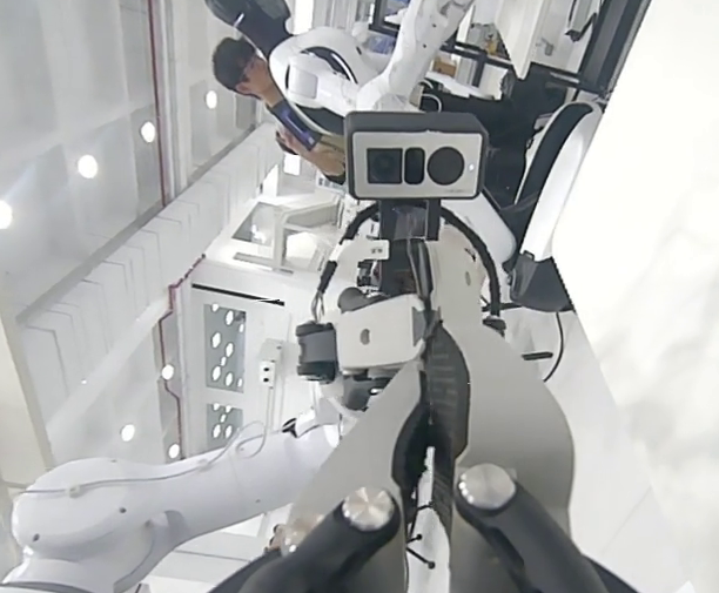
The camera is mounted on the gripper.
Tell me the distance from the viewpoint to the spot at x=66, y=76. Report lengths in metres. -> 4.684 m.
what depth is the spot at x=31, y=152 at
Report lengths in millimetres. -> 4534 mm.
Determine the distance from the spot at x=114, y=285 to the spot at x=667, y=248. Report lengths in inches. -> 208.4 in.
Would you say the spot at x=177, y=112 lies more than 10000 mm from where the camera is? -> No.
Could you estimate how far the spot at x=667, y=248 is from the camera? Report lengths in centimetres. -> 34.8 cm.
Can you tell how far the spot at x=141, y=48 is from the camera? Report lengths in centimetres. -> 537.5 cm.
